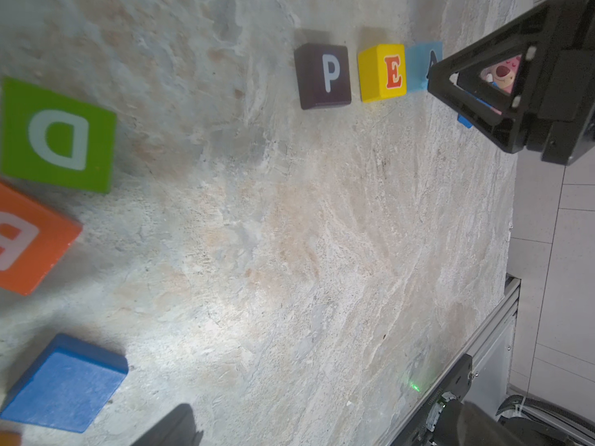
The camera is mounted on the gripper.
- Ignore everything else; how wide is the yellow block at (382, 60)? Answer in a sentence.
- The width across the yellow block at (382, 60) works out to 33 millimetres.
